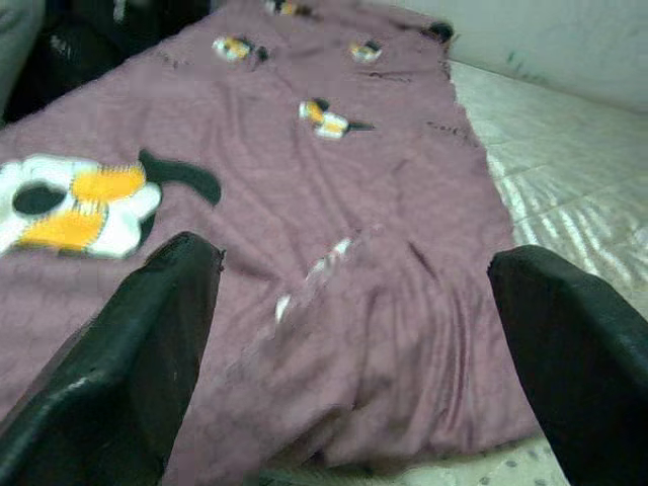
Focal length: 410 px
farther from camera (the spot at (126, 253) vs the wrinkled cloth at (354, 334)):
The spot at (126, 253)
the spot at (126, 253) → the wrinkled cloth at (354, 334) length:
22.0 centimetres
the spot at (541, 308) camera distance:
8.0 centimetres
